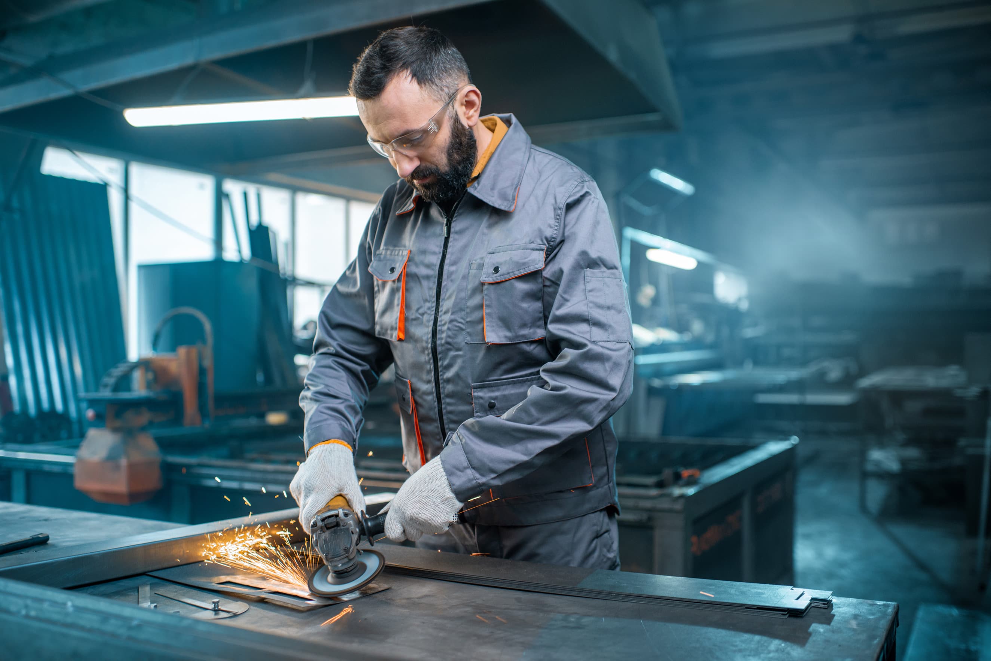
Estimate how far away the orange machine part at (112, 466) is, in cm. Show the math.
Edges: (74, 466), (160, 466)
True span ≈ 26.5 cm
Span in the image = 160 - 74 = 86 px
Focal length ≈ 770 px
Depth = focal length · true span / span in the image = 770 · 26.5 / 86 = 237.3 cm
